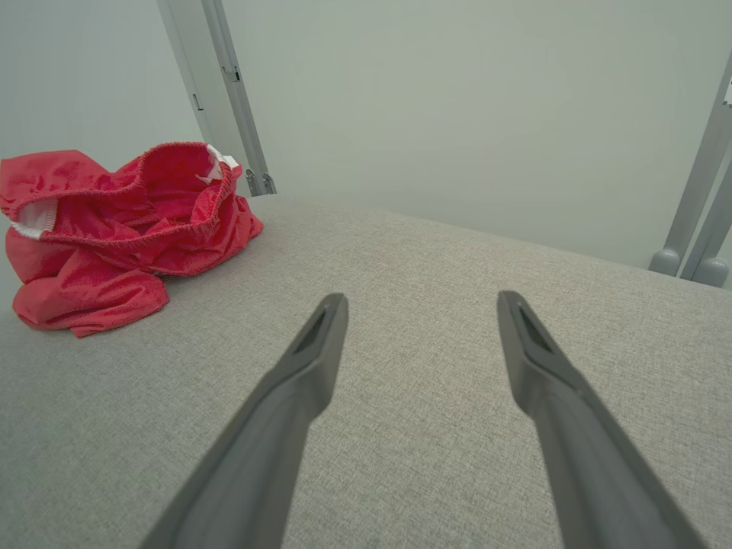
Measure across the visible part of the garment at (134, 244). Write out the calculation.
Physical size ~ 14.4 cm
Edges: (124, 166), (144, 316)
Apparent size = sqrt((144 - 124)**2 + (316 - 166)**2) = 151 px
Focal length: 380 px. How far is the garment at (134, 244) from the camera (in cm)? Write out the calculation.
Depth = focal length * physical size / apparent size = 380 * 14.4 / 151 = 36.2 cm
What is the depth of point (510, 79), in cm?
61.5
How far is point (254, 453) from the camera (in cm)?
6.4
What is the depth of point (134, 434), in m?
0.244
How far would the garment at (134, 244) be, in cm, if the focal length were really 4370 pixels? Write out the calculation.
Depth = focal length * physical size / apparent size = 4370 * 14.4 / 151 = 416.7 cm
